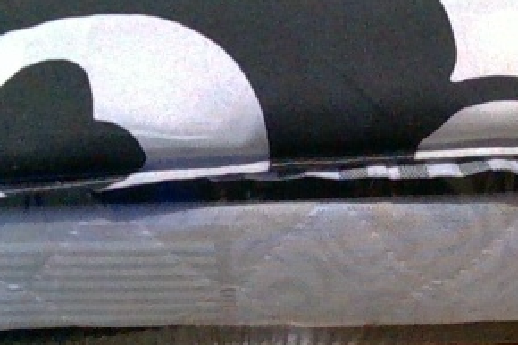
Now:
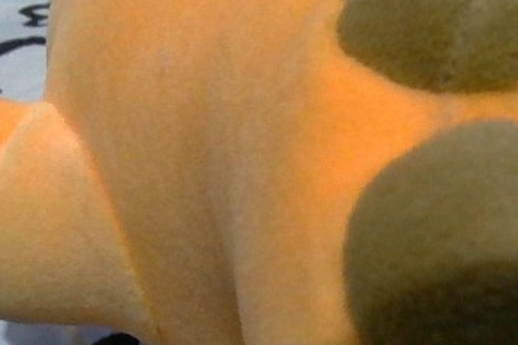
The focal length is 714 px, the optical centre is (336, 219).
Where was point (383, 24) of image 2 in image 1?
out of view
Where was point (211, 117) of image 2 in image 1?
out of view
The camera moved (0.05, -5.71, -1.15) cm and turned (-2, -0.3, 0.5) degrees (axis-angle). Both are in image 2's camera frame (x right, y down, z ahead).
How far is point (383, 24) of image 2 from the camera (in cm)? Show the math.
Same point in image 1: out of view, so can't triangulate
Depth by eye ~ 6.3 cm
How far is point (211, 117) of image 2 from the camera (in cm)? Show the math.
Same point in image 1: out of view, so can't triangulate
Depth by eye ~ 8.4 cm
